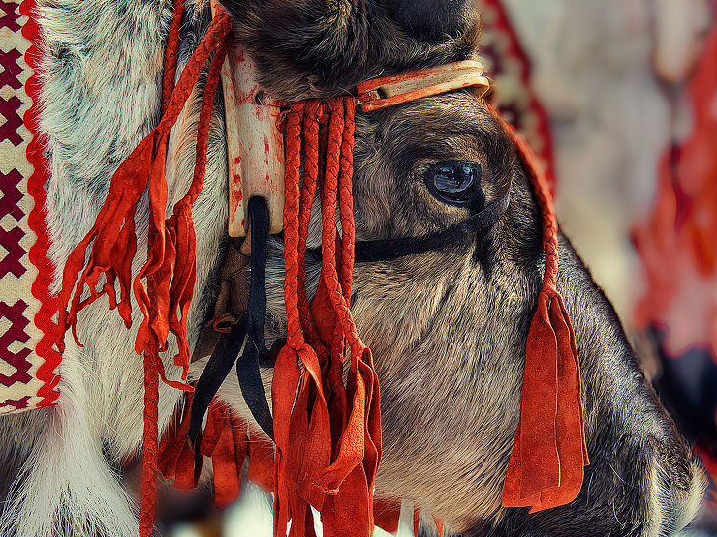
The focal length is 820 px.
Input: how long is the red fabric tassel seen at (546, 379) actually, not in the image
A) 9 cm
B) 15 cm
C) 25 cm
Output: C
Input: Give me the depth of the red fabric tassel seen at (546, 379).
A) 29 cm
B) 50 cm
Output: B
